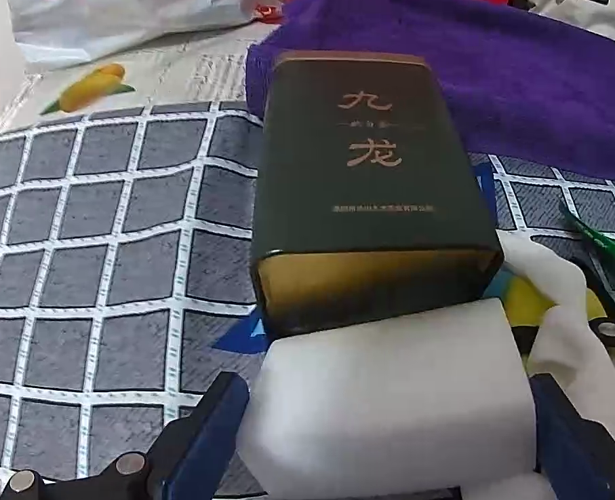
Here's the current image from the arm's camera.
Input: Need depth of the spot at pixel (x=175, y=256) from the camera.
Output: The z-distance from the camera to the spot at pixel (x=175, y=256) is 18.0 cm.
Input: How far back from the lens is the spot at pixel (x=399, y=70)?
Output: Seen from the camera, the spot at pixel (x=399, y=70) lies at a depth of 17.7 cm.
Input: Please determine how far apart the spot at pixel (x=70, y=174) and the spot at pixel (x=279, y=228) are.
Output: Taking depth into account, the spot at pixel (x=70, y=174) and the spot at pixel (x=279, y=228) are 16.6 cm apart.
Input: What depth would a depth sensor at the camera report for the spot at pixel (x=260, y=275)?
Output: Looking through the camera, the spot at pixel (x=260, y=275) is about 12.8 cm away.
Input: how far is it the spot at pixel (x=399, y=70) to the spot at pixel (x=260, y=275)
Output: As the crow flies, the spot at pixel (x=399, y=70) to the spot at pixel (x=260, y=275) is 11.7 cm.
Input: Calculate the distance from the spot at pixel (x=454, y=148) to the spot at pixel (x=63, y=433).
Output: The estimated distance from the spot at pixel (x=63, y=433) to the spot at pixel (x=454, y=148) is 19.4 cm.
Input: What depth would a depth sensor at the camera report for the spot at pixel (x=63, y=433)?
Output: The scene depth at the spot at pixel (x=63, y=433) is 13.9 cm.
